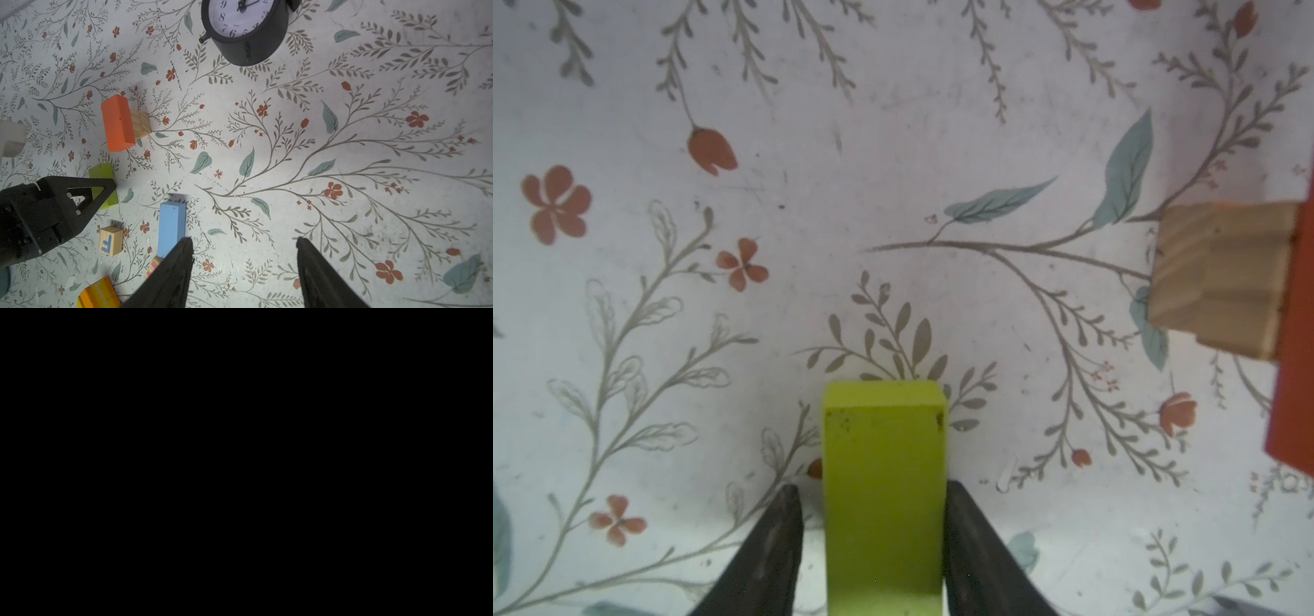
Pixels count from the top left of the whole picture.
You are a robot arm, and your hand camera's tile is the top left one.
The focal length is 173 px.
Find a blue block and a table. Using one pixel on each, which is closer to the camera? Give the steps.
Blue block: pixel (172, 226), depth ≈ 20.8 cm
Table: pixel (346, 160), depth ≈ 16.6 cm
Comparison: 16.6 < 20.8
Closer: table
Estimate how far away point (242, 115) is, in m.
0.203
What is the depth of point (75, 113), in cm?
30.5
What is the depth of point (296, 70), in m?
0.186
